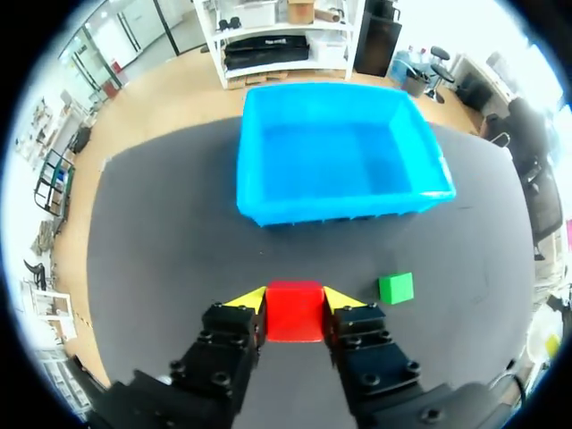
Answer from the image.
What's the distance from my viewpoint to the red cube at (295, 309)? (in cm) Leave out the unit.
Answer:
9.6
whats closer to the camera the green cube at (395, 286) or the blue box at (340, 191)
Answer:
green cube
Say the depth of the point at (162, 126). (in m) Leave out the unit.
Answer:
1.236
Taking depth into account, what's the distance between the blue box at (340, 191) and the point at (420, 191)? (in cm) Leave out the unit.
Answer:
11.2
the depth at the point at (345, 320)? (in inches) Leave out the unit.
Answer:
2.6
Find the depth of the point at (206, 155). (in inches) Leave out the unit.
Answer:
9.9
